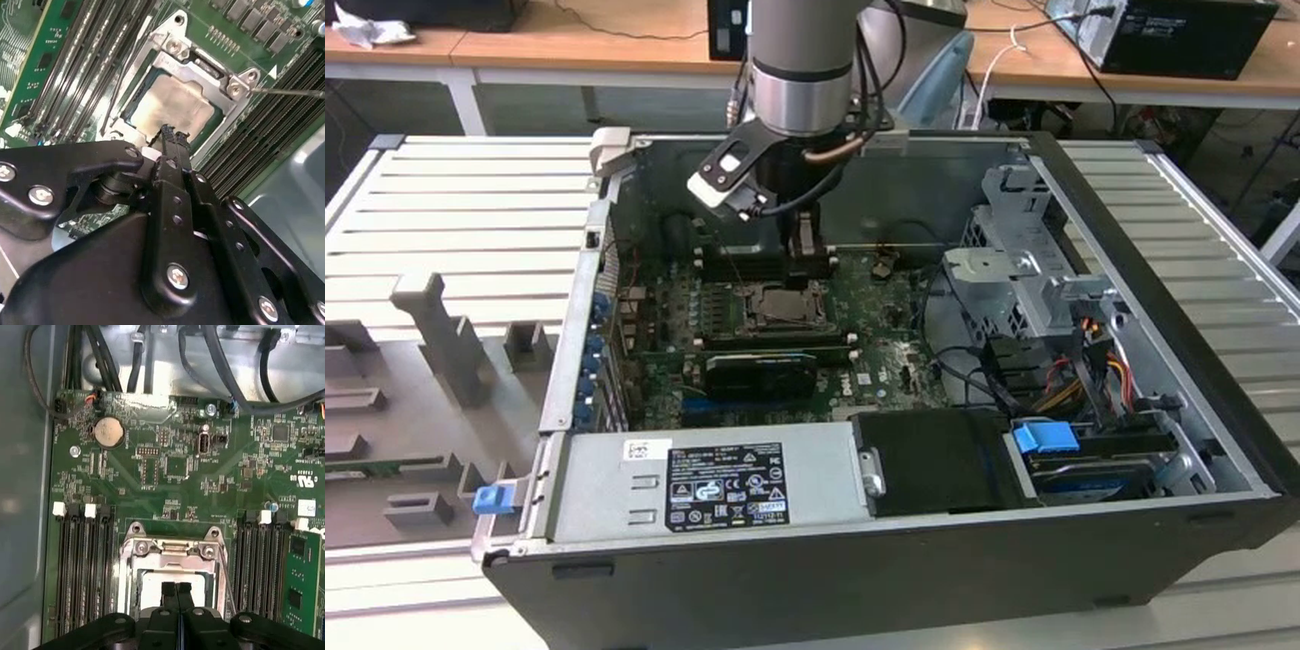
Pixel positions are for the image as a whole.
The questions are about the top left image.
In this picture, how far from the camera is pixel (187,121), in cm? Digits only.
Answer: 17.4
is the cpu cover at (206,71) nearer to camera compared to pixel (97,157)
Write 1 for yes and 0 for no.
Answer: 0
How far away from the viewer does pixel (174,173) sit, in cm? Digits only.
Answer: 12.0
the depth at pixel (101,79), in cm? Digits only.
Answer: 16.5
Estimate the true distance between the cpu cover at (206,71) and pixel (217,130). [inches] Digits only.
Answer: 1.6
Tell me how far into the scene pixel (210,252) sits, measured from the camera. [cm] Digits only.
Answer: 8.7
